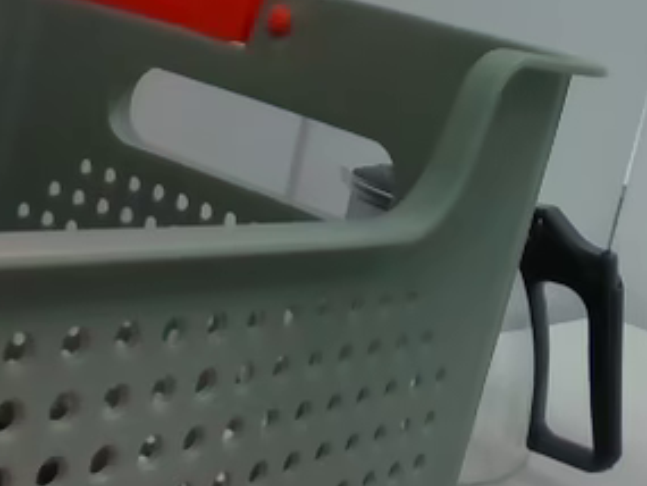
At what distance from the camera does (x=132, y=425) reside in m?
0.229

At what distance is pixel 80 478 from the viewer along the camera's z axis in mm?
224

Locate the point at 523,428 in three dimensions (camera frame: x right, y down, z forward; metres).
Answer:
(0.085, 0.079, 0.589)

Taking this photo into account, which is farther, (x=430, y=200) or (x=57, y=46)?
(x=57, y=46)

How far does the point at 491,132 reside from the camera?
28.5 centimetres

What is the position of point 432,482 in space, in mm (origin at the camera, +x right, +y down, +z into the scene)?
(25, 55, 325)

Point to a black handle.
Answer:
(575, 357)

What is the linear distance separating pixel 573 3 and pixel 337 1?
43.8 cm

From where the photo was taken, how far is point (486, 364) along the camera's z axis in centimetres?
33.0

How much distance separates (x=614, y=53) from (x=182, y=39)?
498mm

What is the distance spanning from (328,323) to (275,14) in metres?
0.171

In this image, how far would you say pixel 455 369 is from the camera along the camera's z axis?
31.5 centimetres

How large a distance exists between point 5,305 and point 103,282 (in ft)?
0.051

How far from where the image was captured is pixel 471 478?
58.6 cm

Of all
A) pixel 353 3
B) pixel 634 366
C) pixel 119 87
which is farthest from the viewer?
pixel 634 366

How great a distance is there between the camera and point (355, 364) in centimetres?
27.8

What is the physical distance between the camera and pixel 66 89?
1.497 ft

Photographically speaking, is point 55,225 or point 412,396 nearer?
point 412,396
